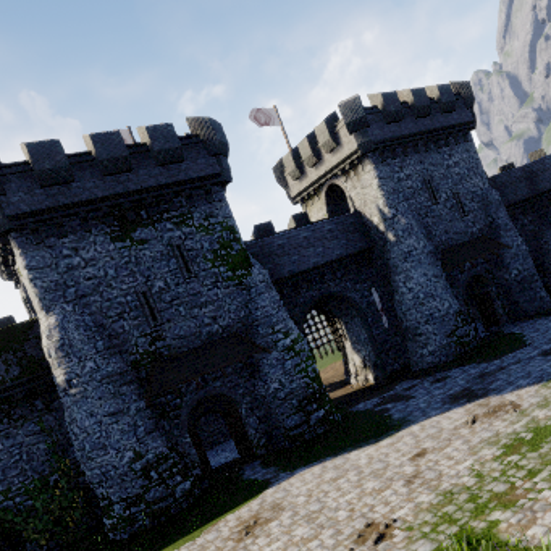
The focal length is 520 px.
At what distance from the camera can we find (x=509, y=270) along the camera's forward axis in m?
34.8

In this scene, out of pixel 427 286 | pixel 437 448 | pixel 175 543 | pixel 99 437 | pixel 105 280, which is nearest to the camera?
pixel 437 448

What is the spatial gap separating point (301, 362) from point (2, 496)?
14.6 meters

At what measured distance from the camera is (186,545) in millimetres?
17718

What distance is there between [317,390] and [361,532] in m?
13.7

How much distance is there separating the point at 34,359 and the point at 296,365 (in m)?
12.1

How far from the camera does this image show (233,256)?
27487 millimetres

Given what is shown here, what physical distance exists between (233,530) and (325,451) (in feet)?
21.6

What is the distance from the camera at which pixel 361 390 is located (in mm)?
33952

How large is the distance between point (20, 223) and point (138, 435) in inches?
399

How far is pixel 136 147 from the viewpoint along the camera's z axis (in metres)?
26.3

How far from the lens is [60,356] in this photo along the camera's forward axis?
75.8 ft

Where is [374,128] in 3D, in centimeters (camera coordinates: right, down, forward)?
(628, -905, 3243)

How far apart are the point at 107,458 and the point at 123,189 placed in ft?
39.3

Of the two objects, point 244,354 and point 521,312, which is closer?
point 244,354

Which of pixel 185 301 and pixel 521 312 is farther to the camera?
pixel 521 312

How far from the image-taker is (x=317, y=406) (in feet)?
87.3

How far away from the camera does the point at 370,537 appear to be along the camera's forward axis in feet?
41.8

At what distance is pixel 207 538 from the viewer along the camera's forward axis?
17.5 metres

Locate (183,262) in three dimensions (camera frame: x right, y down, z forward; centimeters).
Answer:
(-431, -52, 2630)

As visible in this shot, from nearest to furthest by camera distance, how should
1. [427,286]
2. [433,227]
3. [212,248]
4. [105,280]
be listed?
1. [105,280]
2. [212,248]
3. [427,286]
4. [433,227]

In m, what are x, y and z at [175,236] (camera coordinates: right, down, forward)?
(-4.70, -1.77, 26.46)

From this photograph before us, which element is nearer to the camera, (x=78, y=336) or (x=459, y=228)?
(x=78, y=336)
